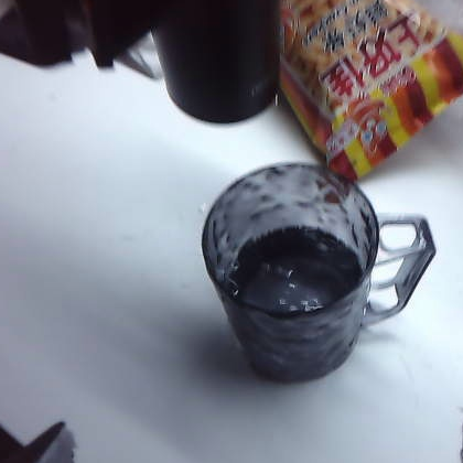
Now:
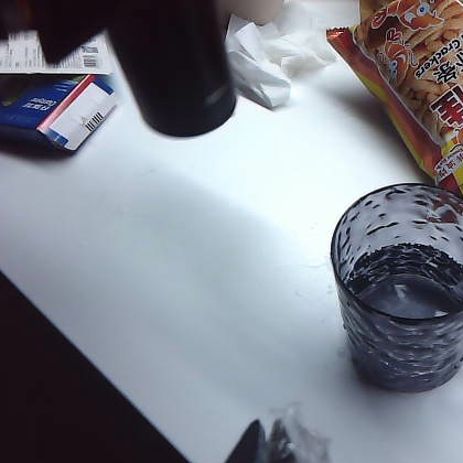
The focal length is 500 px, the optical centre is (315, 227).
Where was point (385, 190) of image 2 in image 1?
[265, 171]
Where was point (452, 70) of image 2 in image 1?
[340, 37]
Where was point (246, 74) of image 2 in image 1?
hidden
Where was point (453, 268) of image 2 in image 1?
[342, 250]
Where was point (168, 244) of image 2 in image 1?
[29, 233]
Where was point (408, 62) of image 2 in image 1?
[295, 28]
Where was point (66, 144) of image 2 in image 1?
out of view
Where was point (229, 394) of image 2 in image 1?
[102, 400]
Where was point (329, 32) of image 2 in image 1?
out of view
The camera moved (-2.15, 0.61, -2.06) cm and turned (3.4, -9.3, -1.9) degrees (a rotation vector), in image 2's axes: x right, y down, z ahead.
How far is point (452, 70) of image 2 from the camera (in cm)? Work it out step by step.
Match in image 1: (340, 37)
Lens distortion: small
Corrected for the turn = (340, 37) rotated by (-3.4, 9.3, 1.9) degrees = (427, 69)
Shift in x = 427 - 452 = -25 px
Pixels from centre = 427 - 315 = 112 px
Depth = (focal length × move right - pixels from centre × move ahead) / shift = (500 × (-2.15) - 112 × (-2.06)) / (-25) = (-1075 - (-230.72)) / (-25) = -844.28 / (-25) = 33.8 cm
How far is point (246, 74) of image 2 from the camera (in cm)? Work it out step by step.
Match in image 1: hidden, so can't triangulate
Depth ≈ 45.3 cm
